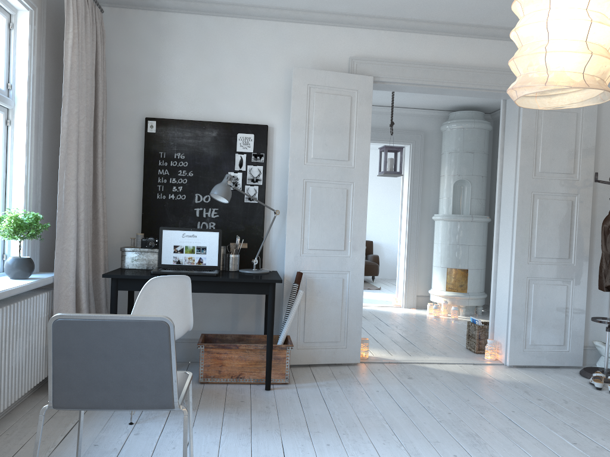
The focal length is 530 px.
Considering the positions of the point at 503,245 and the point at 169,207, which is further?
the point at 503,245

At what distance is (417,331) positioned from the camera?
587 centimetres

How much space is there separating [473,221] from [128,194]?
14.9 feet

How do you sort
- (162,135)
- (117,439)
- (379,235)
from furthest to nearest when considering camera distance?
(379,235)
(162,135)
(117,439)

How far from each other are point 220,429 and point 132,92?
8.73 ft

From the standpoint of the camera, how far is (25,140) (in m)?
3.20

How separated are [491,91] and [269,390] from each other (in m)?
3.02

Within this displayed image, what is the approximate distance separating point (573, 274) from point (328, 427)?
2737mm

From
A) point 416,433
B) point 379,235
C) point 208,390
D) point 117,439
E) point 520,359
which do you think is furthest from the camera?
point 379,235

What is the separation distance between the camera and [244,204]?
4.19 metres

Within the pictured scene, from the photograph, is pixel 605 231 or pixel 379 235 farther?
pixel 379 235

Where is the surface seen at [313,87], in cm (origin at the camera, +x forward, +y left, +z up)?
(413, -6, 118)

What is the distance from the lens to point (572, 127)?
444 centimetres

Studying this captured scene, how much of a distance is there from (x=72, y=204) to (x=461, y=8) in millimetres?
3129

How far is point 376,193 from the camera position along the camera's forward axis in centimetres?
1150

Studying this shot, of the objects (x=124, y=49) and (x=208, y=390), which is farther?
(x=124, y=49)

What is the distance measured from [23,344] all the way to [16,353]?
0.09m

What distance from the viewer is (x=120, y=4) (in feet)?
13.3

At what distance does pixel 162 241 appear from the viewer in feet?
12.5

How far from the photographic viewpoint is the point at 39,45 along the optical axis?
3.29 m

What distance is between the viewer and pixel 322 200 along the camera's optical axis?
4.18m

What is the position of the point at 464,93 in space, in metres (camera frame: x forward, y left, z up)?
(4.51, -1.36, 1.24)

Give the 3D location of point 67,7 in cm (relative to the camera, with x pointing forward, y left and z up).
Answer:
(321, 145, 140)
